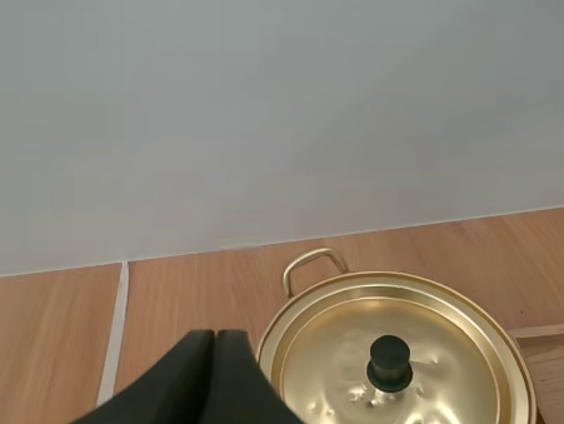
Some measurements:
Compare the depth of the point at column 293, row 392 and the point at column 165, row 150; which is closer to the camera?
The point at column 293, row 392.

How much distance separates the camera from the point at column 229, row 33?
Estimated at 34.9 centimetres.

Tell me the distance between the camera and the point at column 287, row 364.
Depth: 31.7 centimetres.

